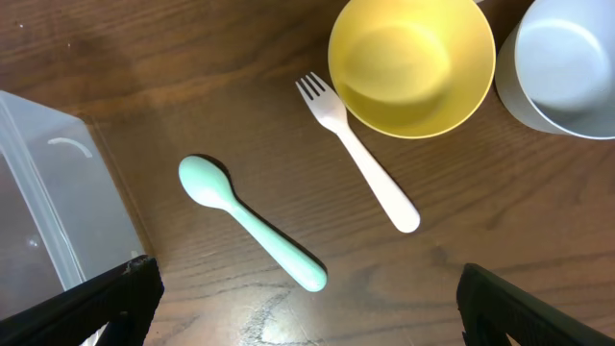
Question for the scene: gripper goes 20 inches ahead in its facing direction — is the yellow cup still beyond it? No.
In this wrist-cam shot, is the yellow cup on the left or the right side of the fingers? Going by the photo, right.
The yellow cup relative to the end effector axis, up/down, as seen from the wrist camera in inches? You need 2.3 inches up.
